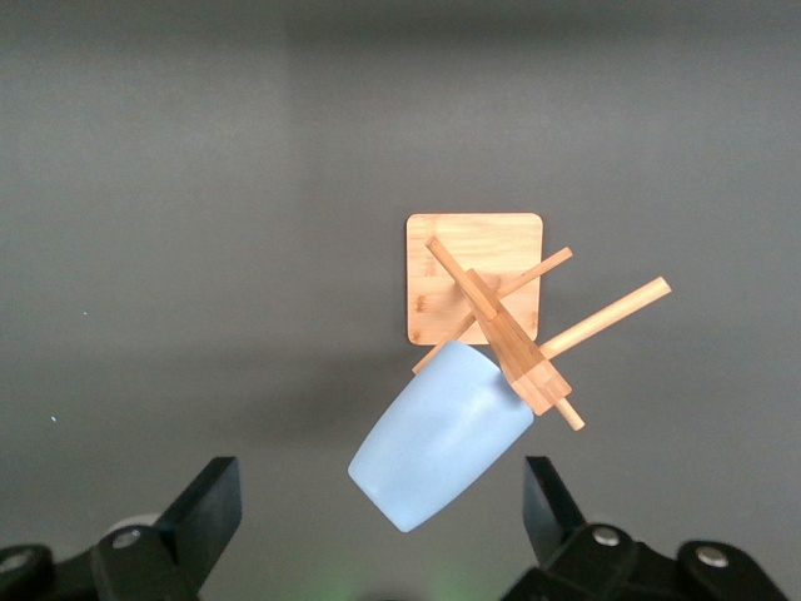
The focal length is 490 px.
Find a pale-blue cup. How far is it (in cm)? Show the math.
Position in the image: (457, 416)
Opposite edges: (372, 501), (501, 371)
Size in pixels = √((501 - 372)² + (501 - 371)²) = 183 px
Physical size ≈ 10.8 cm
Distance = focal length · physical size / size in pixels = 490 · 10.8 / 183 = 28.9 cm
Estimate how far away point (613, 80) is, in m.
0.548
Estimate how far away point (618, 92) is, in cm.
55.1
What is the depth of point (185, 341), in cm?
61.5
